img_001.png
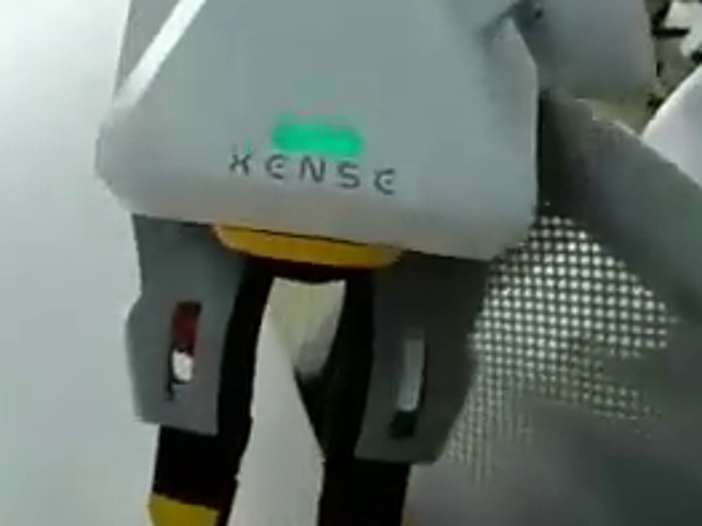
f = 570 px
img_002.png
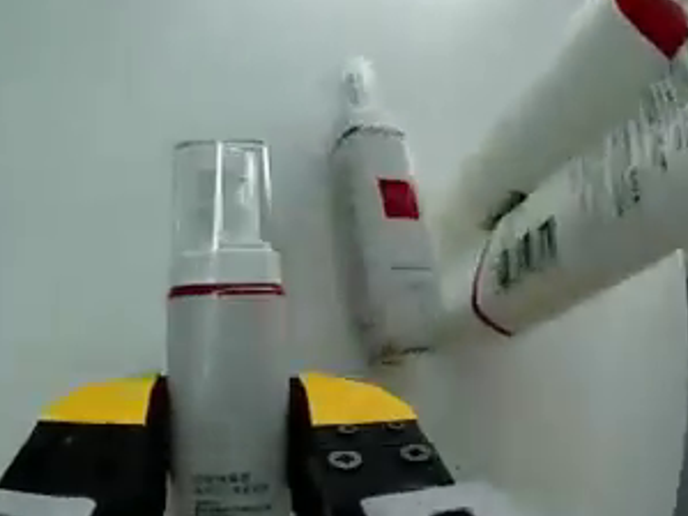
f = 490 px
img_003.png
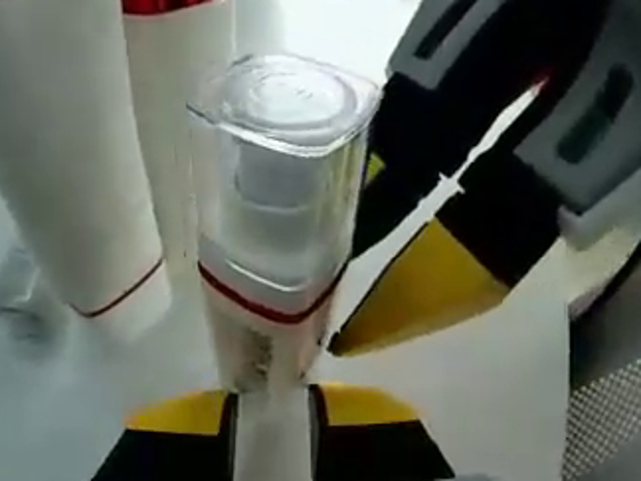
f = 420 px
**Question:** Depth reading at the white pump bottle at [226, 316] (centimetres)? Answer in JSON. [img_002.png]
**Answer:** {"estimate_cm": 10.2}

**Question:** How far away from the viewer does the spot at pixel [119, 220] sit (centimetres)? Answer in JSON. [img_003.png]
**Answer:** {"estimate_cm": 11.6}

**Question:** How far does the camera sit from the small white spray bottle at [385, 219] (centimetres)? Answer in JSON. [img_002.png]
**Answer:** {"estimate_cm": 16.8}

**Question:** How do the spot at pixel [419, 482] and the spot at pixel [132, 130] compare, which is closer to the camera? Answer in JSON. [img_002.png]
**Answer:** {"estimate": "spot at pixel [419, 482]"}

